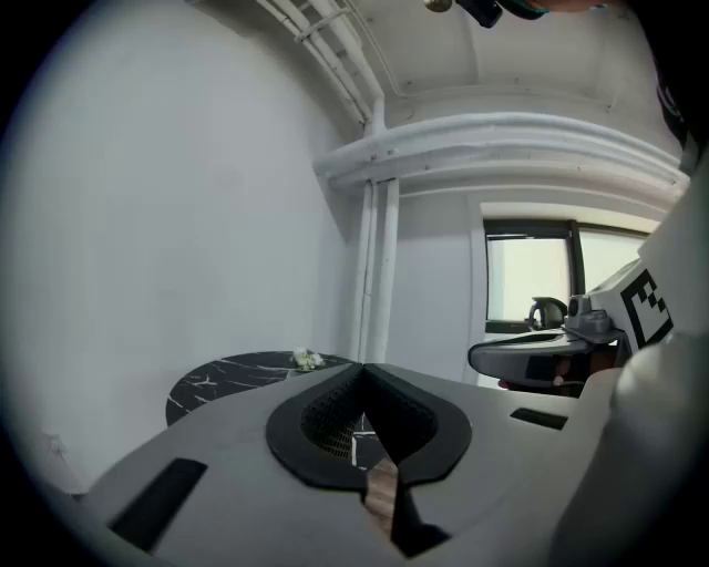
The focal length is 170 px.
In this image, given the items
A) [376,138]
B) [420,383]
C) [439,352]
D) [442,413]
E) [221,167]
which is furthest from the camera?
[439,352]

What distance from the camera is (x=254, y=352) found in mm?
752

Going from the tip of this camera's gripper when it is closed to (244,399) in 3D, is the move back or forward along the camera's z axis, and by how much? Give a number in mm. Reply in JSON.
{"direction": "back", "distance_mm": 54}

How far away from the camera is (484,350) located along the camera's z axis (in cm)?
12.9

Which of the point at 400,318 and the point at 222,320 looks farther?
the point at 400,318

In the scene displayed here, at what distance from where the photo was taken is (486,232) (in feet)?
3.793

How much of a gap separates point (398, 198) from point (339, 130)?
1001 millimetres

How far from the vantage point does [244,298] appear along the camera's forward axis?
729 mm

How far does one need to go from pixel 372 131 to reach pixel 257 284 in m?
1.173

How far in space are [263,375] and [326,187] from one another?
1.304 meters

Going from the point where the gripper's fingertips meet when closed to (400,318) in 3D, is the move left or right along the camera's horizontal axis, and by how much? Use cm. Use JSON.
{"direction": "right", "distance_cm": 29.8}

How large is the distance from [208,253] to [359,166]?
3.653 ft

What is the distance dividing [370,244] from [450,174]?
836 mm

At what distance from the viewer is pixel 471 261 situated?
3.240 feet

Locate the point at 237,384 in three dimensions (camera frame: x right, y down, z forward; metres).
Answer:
(-0.409, 0.348, 0.446)

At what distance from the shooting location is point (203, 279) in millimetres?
557

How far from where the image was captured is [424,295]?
1.110 m

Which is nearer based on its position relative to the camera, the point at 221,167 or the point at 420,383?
the point at 420,383

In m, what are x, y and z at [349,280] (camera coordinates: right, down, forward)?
(-0.067, -0.019, 1.381)

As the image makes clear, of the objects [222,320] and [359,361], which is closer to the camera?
[222,320]

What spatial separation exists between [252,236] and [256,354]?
1.972 feet

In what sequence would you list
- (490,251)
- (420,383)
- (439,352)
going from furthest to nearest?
(490,251) → (439,352) → (420,383)

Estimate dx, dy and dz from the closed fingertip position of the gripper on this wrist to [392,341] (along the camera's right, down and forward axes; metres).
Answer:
(0.246, 0.372, 1.049)

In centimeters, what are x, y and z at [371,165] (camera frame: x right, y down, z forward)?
(10.0, -84.0, 104.8)

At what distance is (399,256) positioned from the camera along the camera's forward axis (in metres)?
1.224

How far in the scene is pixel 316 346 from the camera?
1.169 m

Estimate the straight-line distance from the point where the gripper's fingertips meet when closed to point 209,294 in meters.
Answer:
0.799
